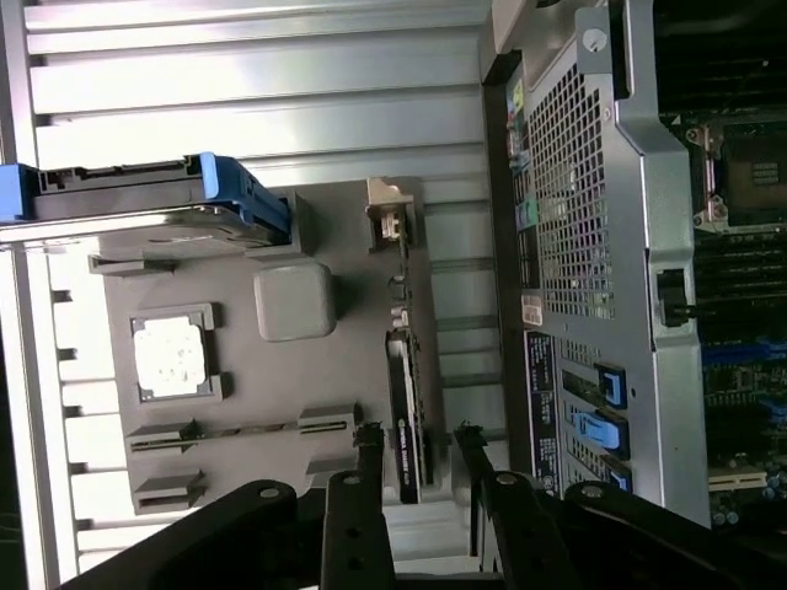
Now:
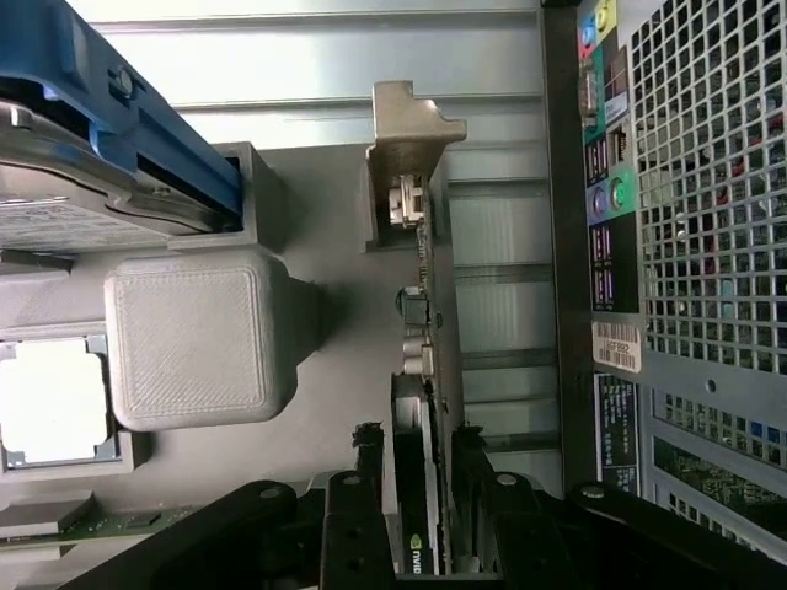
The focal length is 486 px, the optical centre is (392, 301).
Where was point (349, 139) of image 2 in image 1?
[352, 176]
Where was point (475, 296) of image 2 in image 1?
[445, 281]
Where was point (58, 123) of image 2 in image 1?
[230, 209]
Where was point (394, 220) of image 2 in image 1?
[384, 235]
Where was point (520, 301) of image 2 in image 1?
[475, 283]
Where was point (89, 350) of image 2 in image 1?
[191, 323]
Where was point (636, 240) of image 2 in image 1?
[537, 242]
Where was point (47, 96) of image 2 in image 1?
[233, 203]
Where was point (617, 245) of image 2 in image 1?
[530, 245]
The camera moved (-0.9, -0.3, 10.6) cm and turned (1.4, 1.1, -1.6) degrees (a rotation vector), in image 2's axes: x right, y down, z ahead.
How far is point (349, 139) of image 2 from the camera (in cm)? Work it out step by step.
In image 1: (352, 176)
Lens distortion: small
Without the rotation = (352, 176) rotated by (-1.4, -1.1, 1.6) degrees = (346, 187)
Shift in y = 187 − 139 = 48 px
Pixels from centre = 187 − 301 = -114 px
Depth = (focal length × move down − pixels from centre × move ahead) / shift = (486 × (-0.3) − (-114) × 10.6) / 48 = (-145.8 − (-1208.4)) / 48 = 1062.6 / 48 = 22.1 cm
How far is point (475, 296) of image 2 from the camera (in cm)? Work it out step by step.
In image 1: (445, 281)
Lens distortion: small
Without the rotation = (445, 281) rotated by (-1.4, -1.1, 1.6) degrees = (436, 294)
Shift in x = 436 − 475 = -39 px
Pixels from centre = 436 − 392 = 44 px
Depth = (focal length × move right − pixels from centre × move ahead) / shift = (486 × (-0.9) − 44 × 10.6) / (-39) = (-437.4 − 466.4) / (-39) = -903.8 / (-39) = 23.2 cm
